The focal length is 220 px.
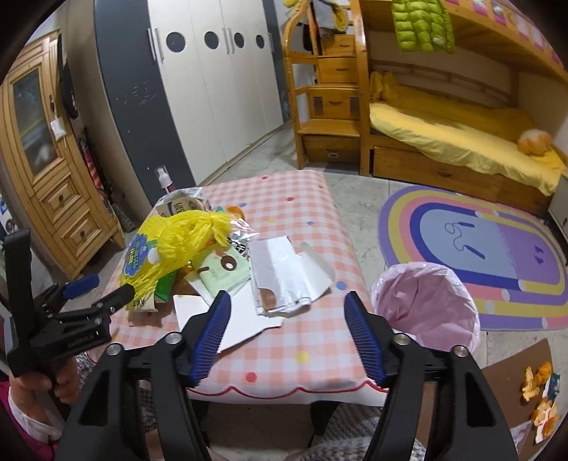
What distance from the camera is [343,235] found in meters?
0.363

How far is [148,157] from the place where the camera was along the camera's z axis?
97.9 centimetres

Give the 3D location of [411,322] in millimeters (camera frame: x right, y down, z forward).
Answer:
(349, 229, 514)

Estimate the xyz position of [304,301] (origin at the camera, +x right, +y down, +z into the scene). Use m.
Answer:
(0.019, 0.068, 0.241)

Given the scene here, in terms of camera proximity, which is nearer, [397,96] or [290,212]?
[290,212]

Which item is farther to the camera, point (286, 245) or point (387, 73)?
point (387, 73)

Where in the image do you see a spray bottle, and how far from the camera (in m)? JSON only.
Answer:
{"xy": [164, 179], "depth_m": 0.487}

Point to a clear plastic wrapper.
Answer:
(280, 273)

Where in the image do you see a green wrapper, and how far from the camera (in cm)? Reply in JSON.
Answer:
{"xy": [222, 271], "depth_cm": 28.1}

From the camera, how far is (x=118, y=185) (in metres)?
1.074

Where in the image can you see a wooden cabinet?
(46, 159)

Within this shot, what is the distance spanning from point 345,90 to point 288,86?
453 mm

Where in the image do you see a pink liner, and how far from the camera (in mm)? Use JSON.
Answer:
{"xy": [422, 301], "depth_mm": 469}

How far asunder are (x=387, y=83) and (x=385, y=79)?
72 millimetres

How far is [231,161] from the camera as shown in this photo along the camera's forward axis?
169.0 cm

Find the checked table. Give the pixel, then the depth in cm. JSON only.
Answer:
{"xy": [284, 209], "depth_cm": 40.5}

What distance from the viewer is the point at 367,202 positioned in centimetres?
108.2

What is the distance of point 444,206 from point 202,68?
178.0 cm

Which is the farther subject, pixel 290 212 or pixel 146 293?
pixel 290 212

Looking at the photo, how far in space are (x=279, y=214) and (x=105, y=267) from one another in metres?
1.300

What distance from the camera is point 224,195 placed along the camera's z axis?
0.484 meters

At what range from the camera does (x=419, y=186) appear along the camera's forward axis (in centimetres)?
114.0

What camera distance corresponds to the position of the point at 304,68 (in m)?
2.009
